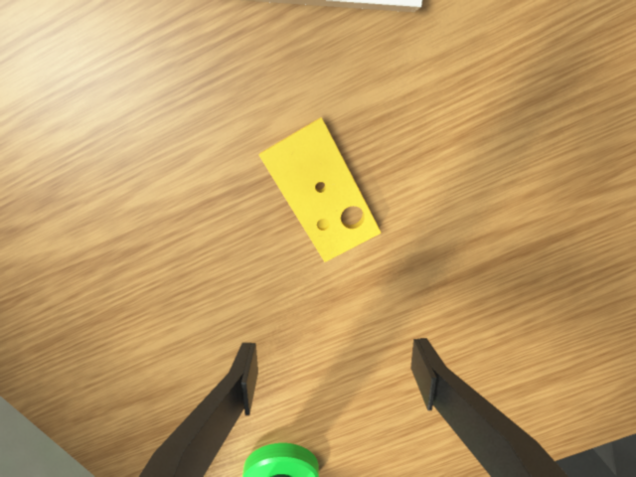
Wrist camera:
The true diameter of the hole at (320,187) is 9 millimeters.
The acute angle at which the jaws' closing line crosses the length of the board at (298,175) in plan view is 62°.
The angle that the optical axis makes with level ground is 67°.
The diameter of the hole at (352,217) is 20 millimeters.
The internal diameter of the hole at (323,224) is 11 millimeters.
